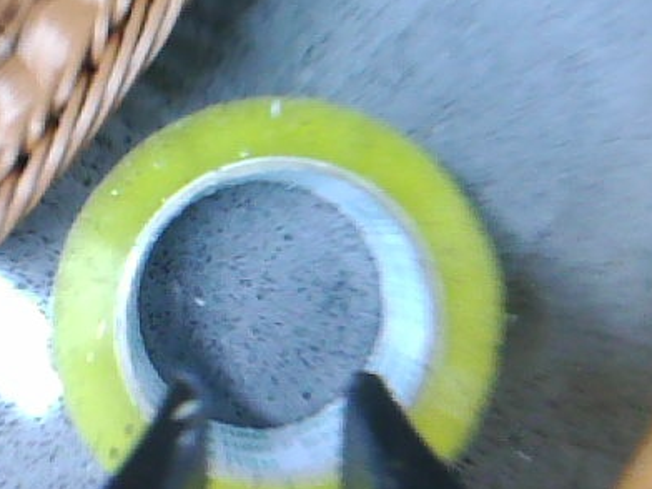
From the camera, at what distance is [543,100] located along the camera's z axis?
0.26 m

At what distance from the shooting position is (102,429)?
197mm

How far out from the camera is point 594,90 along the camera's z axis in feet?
0.88

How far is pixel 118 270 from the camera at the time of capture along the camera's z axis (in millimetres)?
197

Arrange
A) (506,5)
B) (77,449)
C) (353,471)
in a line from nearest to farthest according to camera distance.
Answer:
1. (353,471)
2. (77,449)
3. (506,5)

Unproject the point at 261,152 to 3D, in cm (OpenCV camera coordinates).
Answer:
(-1.6, -2.3, 20.2)

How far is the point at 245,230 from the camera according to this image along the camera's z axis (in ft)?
0.81

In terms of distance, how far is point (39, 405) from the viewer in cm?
23.8

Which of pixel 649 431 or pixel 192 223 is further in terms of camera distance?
pixel 649 431

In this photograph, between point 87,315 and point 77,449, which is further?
point 77,449

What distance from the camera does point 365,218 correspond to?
0.24 metres

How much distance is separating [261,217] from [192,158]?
0.177 ft

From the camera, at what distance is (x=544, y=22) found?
26.4 centimetres

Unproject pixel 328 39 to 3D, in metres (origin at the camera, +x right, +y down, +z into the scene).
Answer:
(0.001, -0.064, 0.252)

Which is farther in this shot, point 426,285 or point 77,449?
point 77,449

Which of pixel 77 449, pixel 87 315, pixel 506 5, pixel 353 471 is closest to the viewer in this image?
pixel 353 471

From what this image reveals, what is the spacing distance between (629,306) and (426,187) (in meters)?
0.10

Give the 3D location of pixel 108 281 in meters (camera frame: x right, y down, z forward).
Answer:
(-0.053, 0.009, 0.196)

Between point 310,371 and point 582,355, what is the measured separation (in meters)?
0.09

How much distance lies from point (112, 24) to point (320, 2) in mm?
91

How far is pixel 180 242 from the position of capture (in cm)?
24.5

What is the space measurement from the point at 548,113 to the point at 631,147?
0.095ft

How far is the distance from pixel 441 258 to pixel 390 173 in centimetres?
2.5
